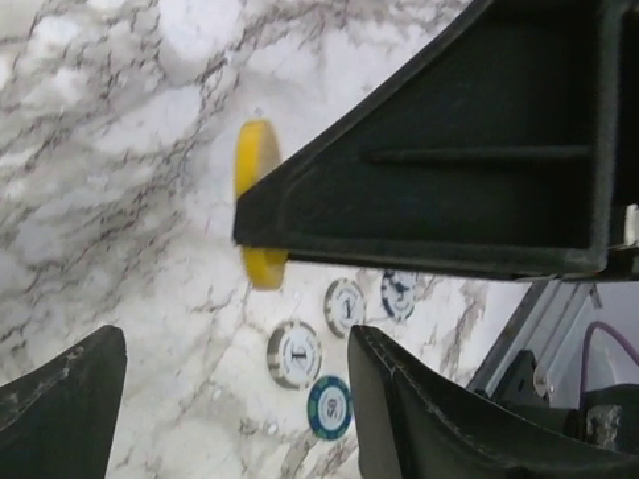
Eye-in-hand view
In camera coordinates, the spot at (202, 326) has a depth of 29.4 cm.
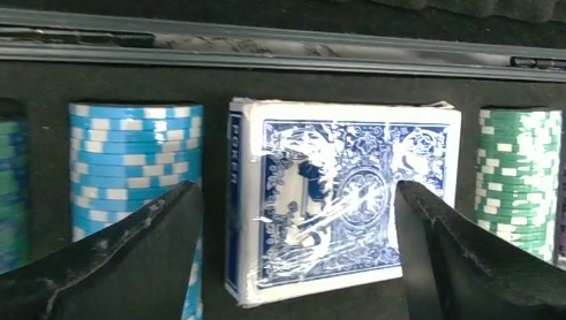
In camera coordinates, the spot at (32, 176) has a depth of 15.5 cm.
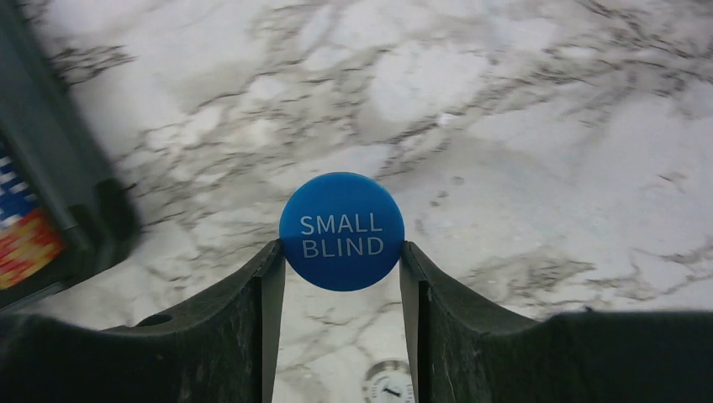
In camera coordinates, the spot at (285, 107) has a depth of 21.6 cm.
